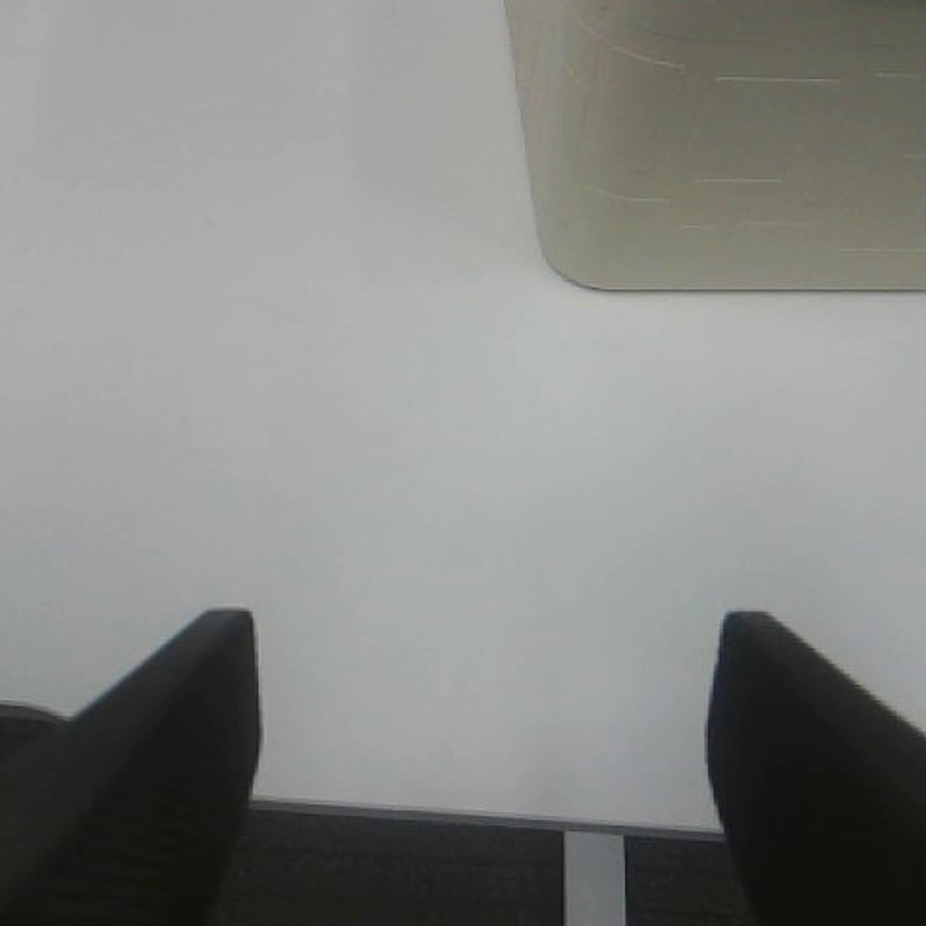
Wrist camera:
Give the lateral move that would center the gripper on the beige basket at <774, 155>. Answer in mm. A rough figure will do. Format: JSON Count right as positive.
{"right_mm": 101}
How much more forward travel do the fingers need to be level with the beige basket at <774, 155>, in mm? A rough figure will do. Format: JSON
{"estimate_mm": 231}
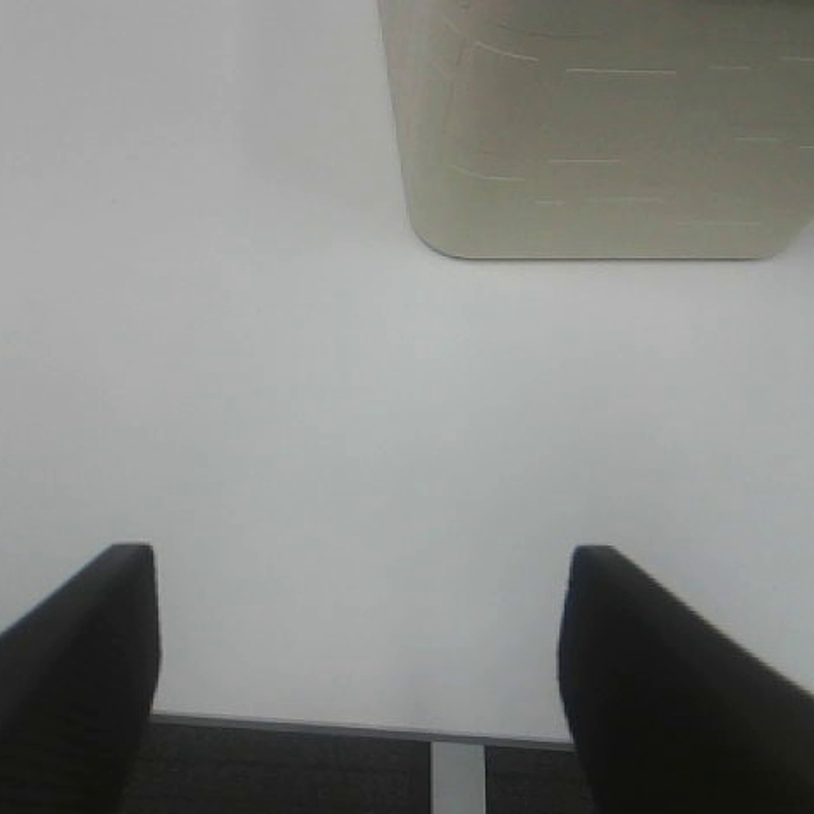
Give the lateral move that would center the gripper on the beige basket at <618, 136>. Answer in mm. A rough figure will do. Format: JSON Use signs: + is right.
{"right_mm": 101}
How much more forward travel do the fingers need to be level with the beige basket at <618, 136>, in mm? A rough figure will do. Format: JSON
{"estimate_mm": 230}
